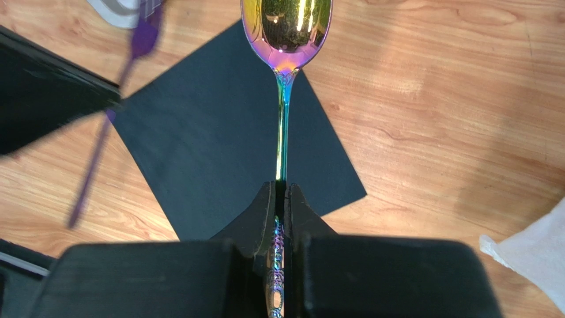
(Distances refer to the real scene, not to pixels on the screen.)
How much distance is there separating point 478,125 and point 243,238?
247 mm

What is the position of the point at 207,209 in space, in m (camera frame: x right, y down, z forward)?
(-0.076, 0.054, 0.301)

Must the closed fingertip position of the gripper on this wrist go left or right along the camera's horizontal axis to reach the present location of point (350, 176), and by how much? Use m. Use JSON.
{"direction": "right", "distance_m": 0.068}

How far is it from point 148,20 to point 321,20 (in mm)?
218

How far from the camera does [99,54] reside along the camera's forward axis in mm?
292

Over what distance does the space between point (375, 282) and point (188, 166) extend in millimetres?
285

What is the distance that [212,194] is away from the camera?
0.973 ft

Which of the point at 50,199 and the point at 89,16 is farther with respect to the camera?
the point at 50,199

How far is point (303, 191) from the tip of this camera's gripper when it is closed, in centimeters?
13.2

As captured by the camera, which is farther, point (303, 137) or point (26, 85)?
point (303, 137)

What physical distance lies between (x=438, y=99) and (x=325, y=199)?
13.3 cm

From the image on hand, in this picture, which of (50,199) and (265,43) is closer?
(265,43)

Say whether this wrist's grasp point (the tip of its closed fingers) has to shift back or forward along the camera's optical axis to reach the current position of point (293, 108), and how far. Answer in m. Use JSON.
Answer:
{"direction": "forward", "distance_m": 0.117}

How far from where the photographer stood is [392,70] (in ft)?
0.81

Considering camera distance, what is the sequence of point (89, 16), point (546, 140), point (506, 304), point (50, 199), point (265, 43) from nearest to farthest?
point (265, 43)
point (546, 140)
point (506, 304)
point (89, 16)
point (50, 199)

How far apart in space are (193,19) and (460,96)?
0.25 m

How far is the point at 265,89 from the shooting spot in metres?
0.27

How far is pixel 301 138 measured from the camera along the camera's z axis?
27.0 centimetres

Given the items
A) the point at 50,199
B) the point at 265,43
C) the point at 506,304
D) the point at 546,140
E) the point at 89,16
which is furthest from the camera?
the point at 50,199

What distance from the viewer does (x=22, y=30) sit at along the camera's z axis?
0.30 m

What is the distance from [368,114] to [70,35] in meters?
0.31

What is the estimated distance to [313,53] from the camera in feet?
0.45

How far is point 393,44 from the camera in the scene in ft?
0.80

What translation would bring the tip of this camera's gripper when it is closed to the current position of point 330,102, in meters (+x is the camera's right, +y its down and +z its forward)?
(0.048, -0.068, 0.110)

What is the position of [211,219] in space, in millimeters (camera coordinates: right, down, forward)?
(-72, 65, 302)

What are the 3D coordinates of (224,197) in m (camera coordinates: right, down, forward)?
(-0.056, 0.040, 0.295)

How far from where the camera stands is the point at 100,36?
11.37 inches
